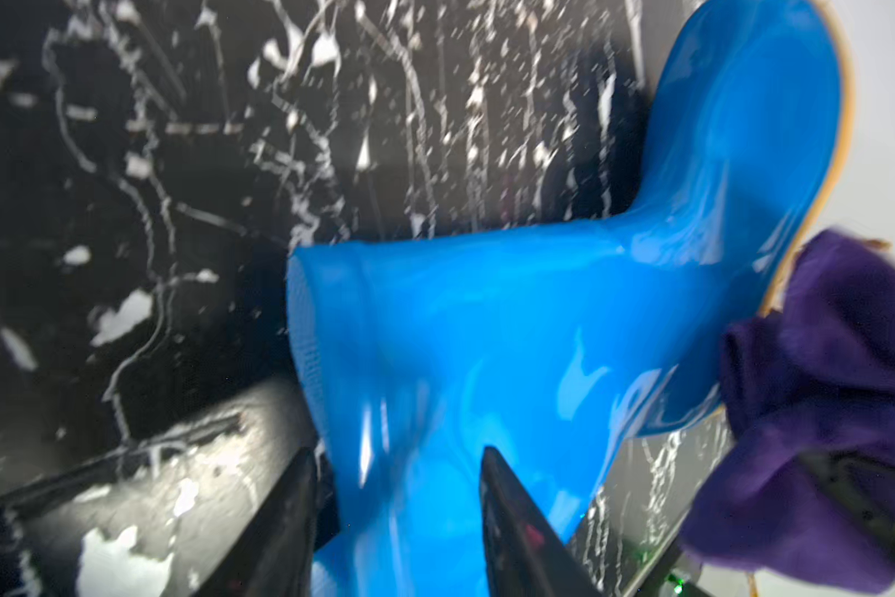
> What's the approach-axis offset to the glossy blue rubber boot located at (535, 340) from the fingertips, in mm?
49mm.
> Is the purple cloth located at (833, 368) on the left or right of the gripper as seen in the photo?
Right.
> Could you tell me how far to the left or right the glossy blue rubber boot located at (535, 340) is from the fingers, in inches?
2.0in right.
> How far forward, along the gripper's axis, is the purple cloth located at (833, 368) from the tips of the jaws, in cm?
5.2cm.
